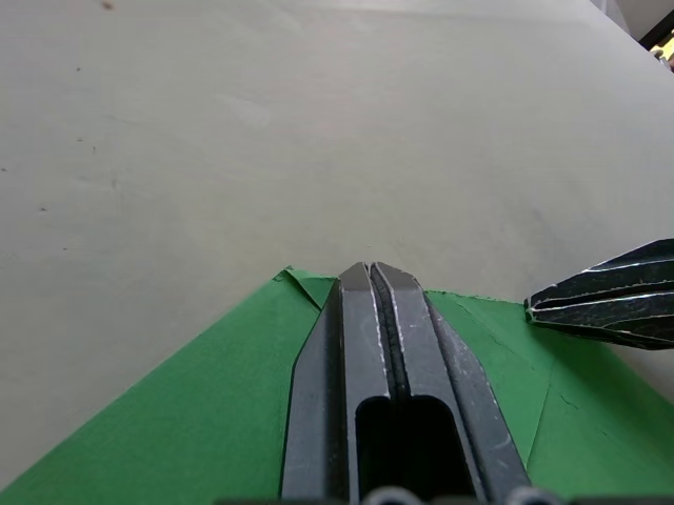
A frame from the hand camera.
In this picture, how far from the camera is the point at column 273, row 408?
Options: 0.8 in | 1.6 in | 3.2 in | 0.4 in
3.2 in
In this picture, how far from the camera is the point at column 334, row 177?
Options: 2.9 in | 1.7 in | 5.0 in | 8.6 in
5.0 in
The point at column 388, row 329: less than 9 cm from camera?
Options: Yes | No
Yes
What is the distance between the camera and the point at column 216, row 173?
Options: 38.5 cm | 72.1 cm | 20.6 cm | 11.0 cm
11.0 cm
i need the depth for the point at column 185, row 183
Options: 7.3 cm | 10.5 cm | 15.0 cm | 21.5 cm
10.5 cm
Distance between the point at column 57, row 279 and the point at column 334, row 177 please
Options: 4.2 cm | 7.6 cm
7.6 cm
